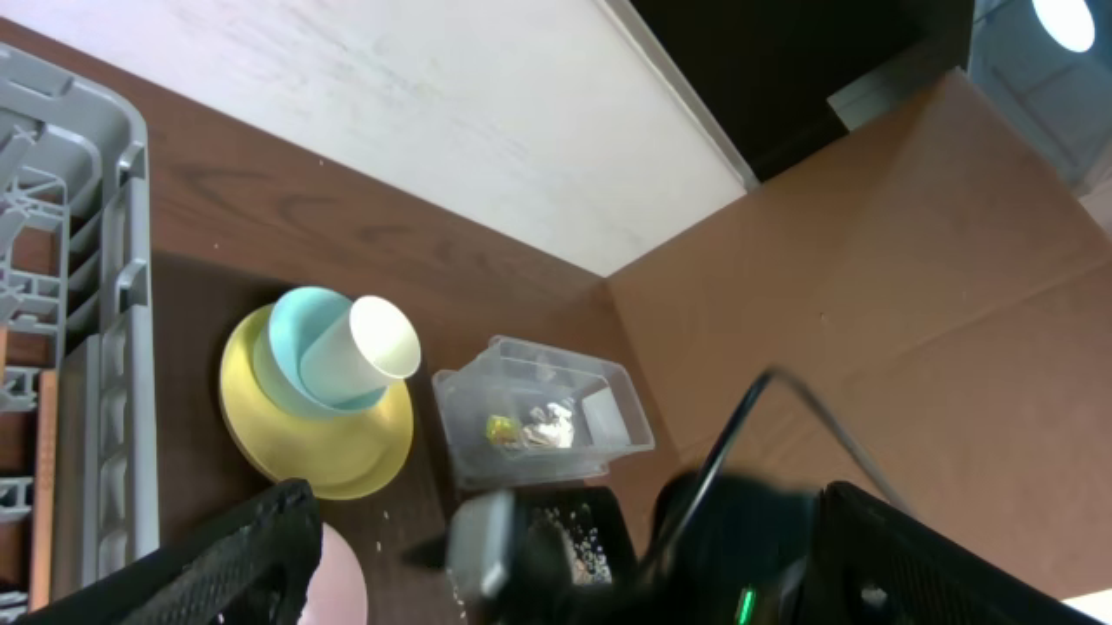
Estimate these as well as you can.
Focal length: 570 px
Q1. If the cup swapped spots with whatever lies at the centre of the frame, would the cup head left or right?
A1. Right

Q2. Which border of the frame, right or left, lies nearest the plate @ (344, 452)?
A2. Left

